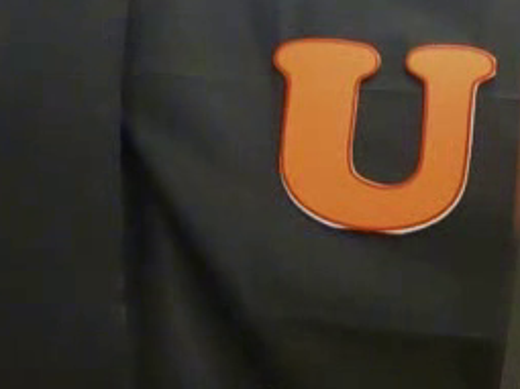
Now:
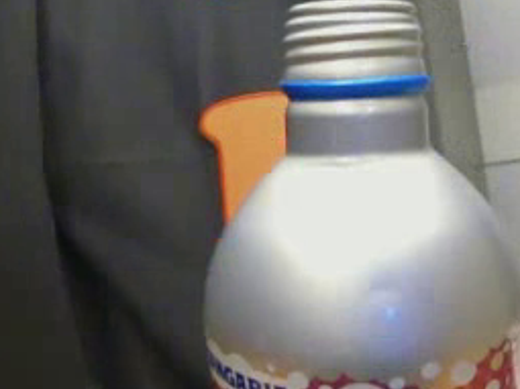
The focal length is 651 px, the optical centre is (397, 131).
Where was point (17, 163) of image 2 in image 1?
[96, 66]
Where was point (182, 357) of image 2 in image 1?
[214, 260]
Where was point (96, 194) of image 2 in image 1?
[162, 104]
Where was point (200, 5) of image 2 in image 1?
out of view
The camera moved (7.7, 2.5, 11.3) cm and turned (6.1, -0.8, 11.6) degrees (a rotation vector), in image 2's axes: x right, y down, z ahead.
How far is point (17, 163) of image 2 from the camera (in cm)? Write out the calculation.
Same point in image 1: (96, 66)
Lens distortion: too large to triangulate
Depth ≈ 75.3 cm
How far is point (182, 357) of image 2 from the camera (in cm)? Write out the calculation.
Same point in image 1: (214, 260)
Lens distortion: too large to triangulate
Depth ≈ 77.0 cm
